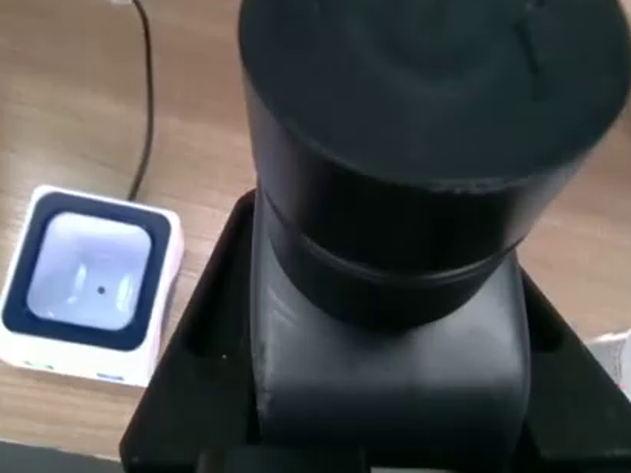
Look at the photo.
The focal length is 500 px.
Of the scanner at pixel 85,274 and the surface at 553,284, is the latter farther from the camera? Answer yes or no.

yes

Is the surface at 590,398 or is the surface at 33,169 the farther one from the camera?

the surface at 33,169

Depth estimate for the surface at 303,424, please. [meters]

about 0.070 m

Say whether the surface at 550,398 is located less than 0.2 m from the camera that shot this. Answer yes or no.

yes

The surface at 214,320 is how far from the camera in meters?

about 0.088 m

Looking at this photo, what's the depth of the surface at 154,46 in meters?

about 0.450 m

